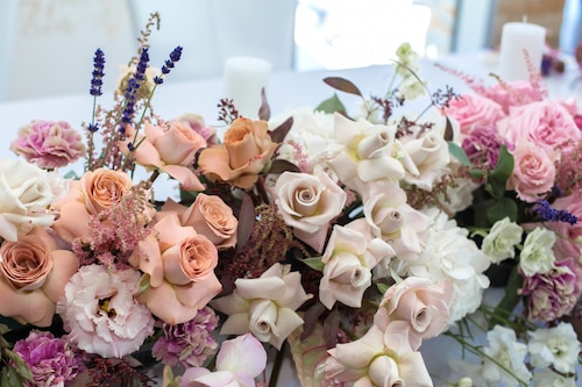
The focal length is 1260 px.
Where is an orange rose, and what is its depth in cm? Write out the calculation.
Position in the image: (177, 271)
Edge pixels: (172, 213), (182, 322)
Apparent size = sqrt((182 - 172)^2 + (322 - 213)^2) = 109 px
True size ≈ 10.5 cm
Depth = focal length * true size / apparent size = 1260 * 10.5 / 109 = 121.4 cm
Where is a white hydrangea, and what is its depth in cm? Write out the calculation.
Position in the image: (451, 263)
Edge pixels: (425, 212), (476, 308)
Apparent size = sqrt((476 - 425)^2 + (308 - 212)^2) = 109 px
True size ≈ 12.2 cm
Depth = focal length * true size / apparent size = 1260 * 12.2 / 109 = 141.0 cm
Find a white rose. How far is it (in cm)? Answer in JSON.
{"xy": [8, 196], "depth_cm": 115.6}
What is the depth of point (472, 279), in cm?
141.5
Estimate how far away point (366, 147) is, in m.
1.340
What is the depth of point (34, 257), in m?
1.202
